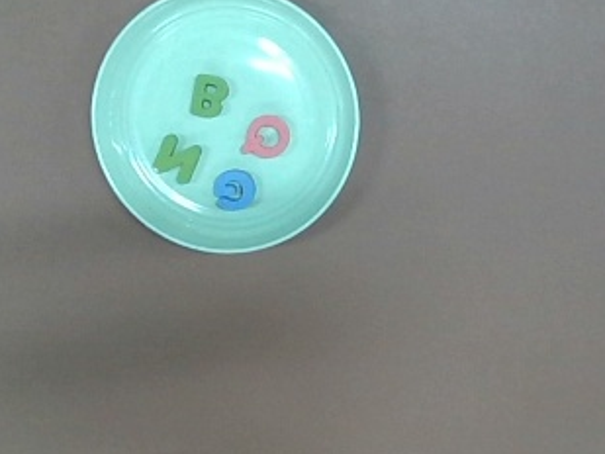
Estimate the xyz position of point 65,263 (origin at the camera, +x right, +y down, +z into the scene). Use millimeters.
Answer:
(-189, 29, 611)

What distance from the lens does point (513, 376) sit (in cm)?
61.8

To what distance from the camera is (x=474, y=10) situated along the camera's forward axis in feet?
1.85

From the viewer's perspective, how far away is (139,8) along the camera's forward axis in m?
0.57

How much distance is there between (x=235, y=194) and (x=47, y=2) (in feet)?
0.66

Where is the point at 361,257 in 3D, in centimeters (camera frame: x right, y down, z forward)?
(4.7, 2.4, 60.3)

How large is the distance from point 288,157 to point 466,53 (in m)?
0.16

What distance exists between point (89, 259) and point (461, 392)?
1.052 feet

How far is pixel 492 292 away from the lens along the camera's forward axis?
0.60 meters

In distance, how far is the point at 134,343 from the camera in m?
0.62

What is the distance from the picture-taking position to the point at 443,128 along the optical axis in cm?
58.2

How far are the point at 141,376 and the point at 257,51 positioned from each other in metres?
0.28

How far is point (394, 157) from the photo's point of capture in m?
0.59

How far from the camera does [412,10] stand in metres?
0.57

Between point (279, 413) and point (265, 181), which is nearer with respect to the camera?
point (265, 181)

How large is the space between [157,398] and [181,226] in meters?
0.15

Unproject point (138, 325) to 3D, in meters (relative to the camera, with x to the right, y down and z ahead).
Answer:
(-0.133, 0.080, 0.620)

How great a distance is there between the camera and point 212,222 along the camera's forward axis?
1.945ft

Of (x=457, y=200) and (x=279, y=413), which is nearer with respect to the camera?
(x=457, y=200)

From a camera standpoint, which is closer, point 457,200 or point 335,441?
point 457,200

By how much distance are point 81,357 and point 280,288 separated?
6.85 inches
